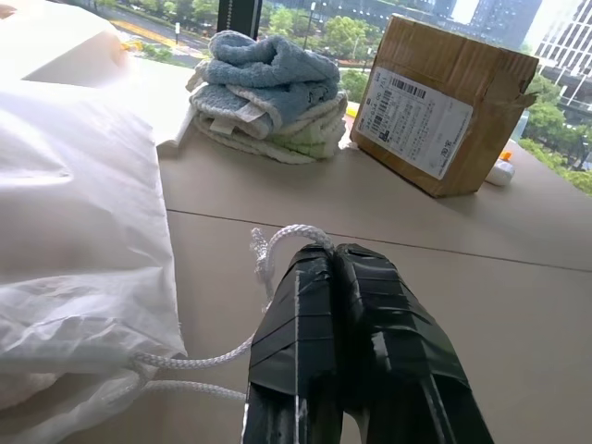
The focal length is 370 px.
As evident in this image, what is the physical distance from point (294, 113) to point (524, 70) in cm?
21.8

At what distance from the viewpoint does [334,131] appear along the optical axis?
15.53 inches

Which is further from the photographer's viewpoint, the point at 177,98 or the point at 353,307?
the point at 177,98

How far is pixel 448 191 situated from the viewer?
37.6 cm

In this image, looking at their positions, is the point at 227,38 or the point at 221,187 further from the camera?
the point at 227,38

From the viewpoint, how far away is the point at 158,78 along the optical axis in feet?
1.497

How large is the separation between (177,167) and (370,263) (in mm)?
254

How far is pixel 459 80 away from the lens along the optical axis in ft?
1.104

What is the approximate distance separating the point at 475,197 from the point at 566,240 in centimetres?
9.6

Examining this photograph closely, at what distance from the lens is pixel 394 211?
33.1 centimetres

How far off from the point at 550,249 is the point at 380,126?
0.208 meters

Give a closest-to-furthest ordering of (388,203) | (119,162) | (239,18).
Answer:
(119,162)
(388,203)
(239,18)

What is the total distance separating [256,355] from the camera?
0.207ft

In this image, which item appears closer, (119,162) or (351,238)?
(119,162)

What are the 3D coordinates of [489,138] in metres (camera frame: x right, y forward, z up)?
(0.201, 0.360, 0.082)

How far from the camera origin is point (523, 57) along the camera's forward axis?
32.5 centimetres

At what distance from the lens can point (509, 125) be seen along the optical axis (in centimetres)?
36.4

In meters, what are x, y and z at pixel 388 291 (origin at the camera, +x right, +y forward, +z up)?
(0.019, 0.070, -0.014)

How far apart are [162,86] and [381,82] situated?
255 mm

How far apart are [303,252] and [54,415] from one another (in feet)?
0.339

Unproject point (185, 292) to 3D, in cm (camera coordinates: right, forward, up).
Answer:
(-5.4, 19.2, -3.8)

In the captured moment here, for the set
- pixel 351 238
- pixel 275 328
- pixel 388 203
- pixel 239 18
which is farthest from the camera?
pixel 239 18

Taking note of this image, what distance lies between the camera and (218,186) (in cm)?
29.3
